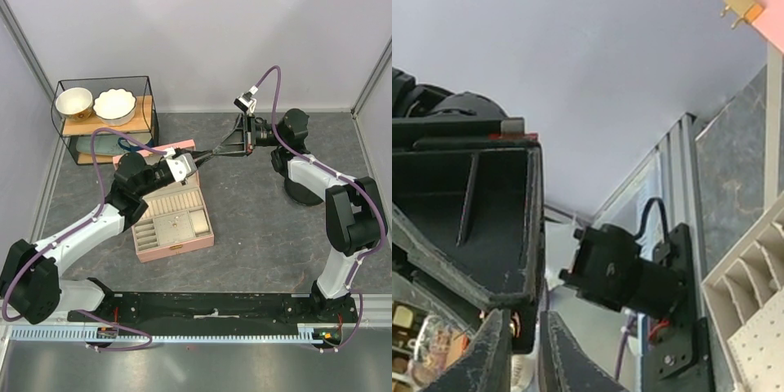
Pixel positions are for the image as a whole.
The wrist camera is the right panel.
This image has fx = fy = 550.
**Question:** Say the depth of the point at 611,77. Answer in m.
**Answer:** Roughly 0.811 m from the viewpoint.

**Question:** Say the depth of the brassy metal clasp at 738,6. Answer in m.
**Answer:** Roughly 0.243 m from the viewpoint.

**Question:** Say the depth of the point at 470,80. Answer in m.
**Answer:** Roughly 0.828 m from the viewpoint.

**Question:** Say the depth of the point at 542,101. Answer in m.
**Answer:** Roughly 0.848 m from the viewpoint.

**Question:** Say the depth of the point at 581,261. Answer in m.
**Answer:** Roughly 0.593 m from the viewpoint.

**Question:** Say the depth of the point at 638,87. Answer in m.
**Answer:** Roughly 0.822 m from the viewpoint.

